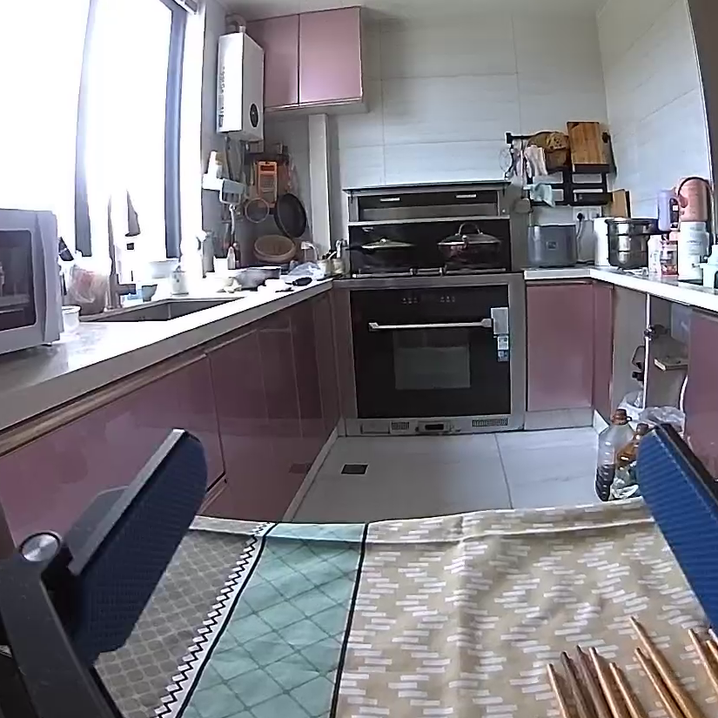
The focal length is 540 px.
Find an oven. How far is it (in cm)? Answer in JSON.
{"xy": [433, 344], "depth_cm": 256.3}
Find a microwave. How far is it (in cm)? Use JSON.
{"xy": [8, 250], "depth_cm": 71.7}
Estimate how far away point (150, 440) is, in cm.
87.2
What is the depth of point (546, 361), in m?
2.555
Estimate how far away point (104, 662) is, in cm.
22.7
